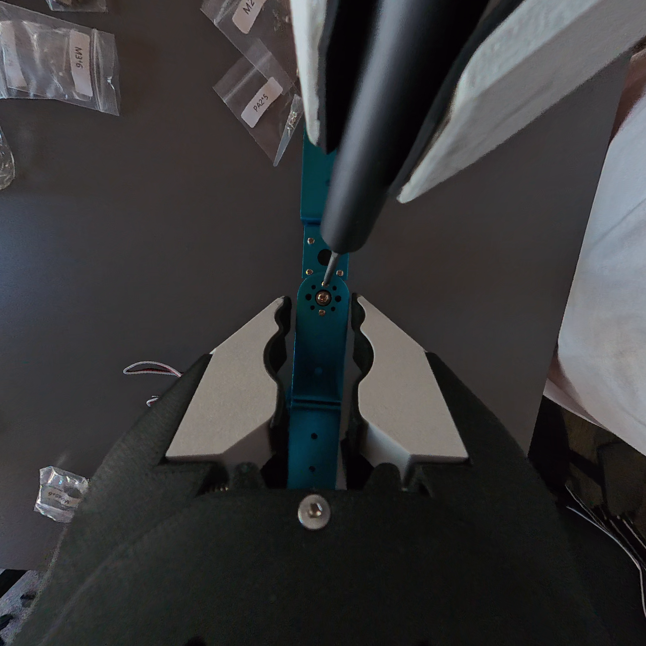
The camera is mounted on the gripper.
<question>Next: the surface at (358,336) or the surface at (254,404), which is closer to the camera?</question>
<answer>the surface at (254,404)</answer>
<question>Report the point-to-point distance between the surface at (468,275) and the surface at (358,336). [inches]</question>
<answer>5.1 inches</answer>
<question>Which object has the greater depth, the surface at (468,275) or the surface at (622,622)?</question>
<answer>the surface at (622,622)</answer>
<question>What distance separates the surface at (415,366) from the camera, in inches?</question>
<answer>3.5 inches</answer>
<question>Range to the surface at (216,221), in inches?</question>
<answer>7.4 inches</answer>
